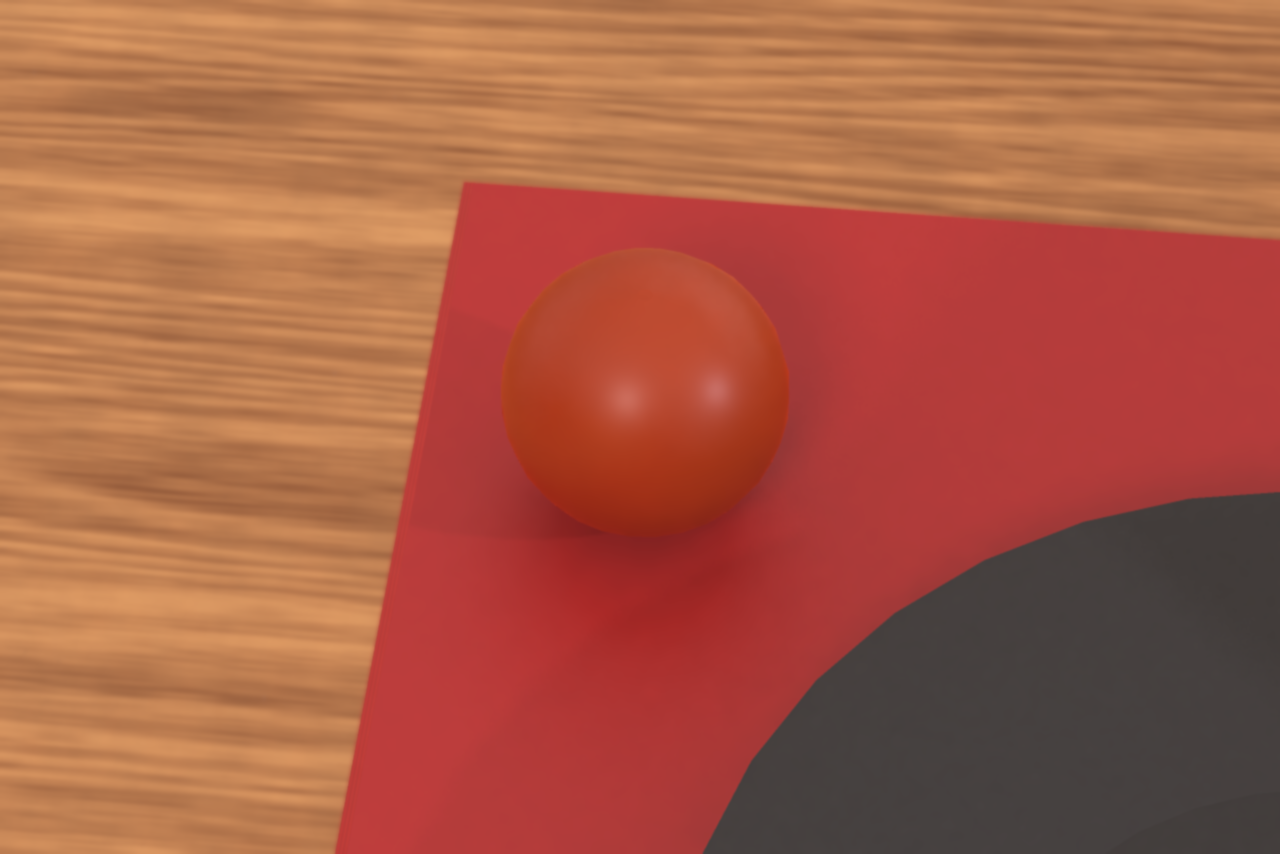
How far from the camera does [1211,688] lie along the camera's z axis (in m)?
0.409

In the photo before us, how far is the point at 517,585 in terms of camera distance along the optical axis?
43.3 cm

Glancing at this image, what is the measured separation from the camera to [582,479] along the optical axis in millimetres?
415

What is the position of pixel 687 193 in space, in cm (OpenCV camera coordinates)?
(2.3, -11.4, 151.4)

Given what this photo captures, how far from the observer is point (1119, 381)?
17.97 inches

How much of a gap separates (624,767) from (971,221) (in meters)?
0.113

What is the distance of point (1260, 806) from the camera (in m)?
0.404

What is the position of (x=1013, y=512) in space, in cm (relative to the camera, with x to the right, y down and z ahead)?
(5.3, 1.2, 44.1)

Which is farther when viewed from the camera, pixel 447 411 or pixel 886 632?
pixel 447 411

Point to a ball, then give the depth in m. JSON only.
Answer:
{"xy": [645, 392], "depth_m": 0.409}

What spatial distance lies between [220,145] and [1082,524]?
1.162 m

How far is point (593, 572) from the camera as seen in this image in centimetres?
43.4

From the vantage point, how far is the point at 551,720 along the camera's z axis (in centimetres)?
41.8

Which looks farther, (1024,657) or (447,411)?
(447,411)

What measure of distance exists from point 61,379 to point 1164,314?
3.388ft

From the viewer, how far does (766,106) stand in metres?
1.552

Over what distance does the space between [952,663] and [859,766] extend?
0.020 metres
